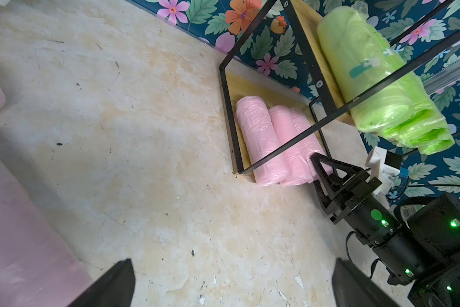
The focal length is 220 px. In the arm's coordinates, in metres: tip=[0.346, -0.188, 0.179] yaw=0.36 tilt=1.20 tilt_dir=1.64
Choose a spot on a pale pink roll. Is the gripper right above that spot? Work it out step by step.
Pale pink roll: at (251, 114)
Where the gripper would land: (133, 298)
Error right in the picture ≈ 0.103 m
Error up in the picture ≈ 0.231 m
Picture right, in the arm's axes = (cos(yaw), sin(yaw)) = (cos(0.36), sin(0.36)) = (0.936, 0.352)
Picture up, in the arm's axes = (-sin(yaw), cos(yaw)) = (-0.352, 0.936)
Move = error right × picture right + error up × picture up = 0.103 × (0.936, 0.352) + 0.231 × (-0.352, 0.936) = (0.015, 0.252) m
Target = tip + move = (0.346, -0.188) + (0.015, 0.252) = (0.361, 0.064) m
Length of the move = √(0.015² + 0.252²) = 0.252 m
Lined up (within 0.02 m)? 0.252 ≥ 0.02, so no
